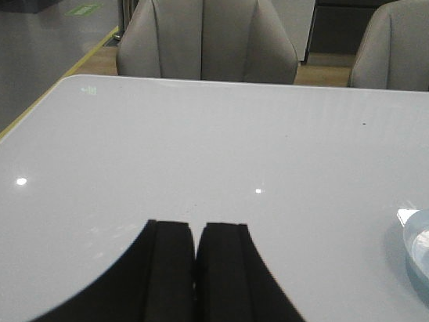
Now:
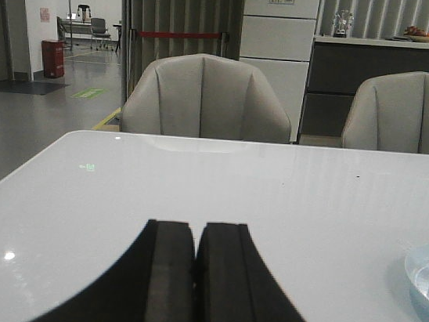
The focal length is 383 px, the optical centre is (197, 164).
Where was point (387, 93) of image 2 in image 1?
[403, 21]
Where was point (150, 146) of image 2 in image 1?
[149, 94]
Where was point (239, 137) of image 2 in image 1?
[242, 72]
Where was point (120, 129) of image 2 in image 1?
[118, 68]
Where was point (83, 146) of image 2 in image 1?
[79, 95]
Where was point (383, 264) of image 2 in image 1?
[382, 230]
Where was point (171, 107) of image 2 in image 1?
[169, 41]
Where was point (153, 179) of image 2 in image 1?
[153, 135]
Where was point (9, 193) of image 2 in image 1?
[7, 158]
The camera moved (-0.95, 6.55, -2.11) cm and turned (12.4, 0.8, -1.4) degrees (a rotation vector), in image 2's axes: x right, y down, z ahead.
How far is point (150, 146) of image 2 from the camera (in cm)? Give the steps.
Match in image 1: (149, 94)
Lens distortion: small
With the camera's turn undone = (149, 94) rotated by (-12.4, -0.8, 1.4) degrees = (145, 176)
Disparity in y = 176 - 146 = 30 px
Pixels from centre = 176 - 164 = 12 px
Depth = (focal length * move down - pixels from centre * move ahead) / disparity = (383 * 6.55 - 12 * (-2.11)) / 30 = (2508.65 - (-25.32)) / 30 = 2533.97 / 30 = 84.5 cm
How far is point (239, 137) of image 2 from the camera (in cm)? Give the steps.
Match in image 1: (242, 72)
Lens distortion: small
With the camera's turn undone = (242, 72) rotated by (-12.4, -0.8, 1.4) degrees = (237, 158)
Disparity in y = 158 - 137 = 21 px
Pixels from centre = 158 - 164 = -6 px
Depth = (focal length * move down - pixels from centre * move ahead) / disparity = (383 * 6.55 - (-6) * (-2.11)) / 21 = (2508.65 - 12.66) / 21 = 2495.99 / 21 = 118.9 cm
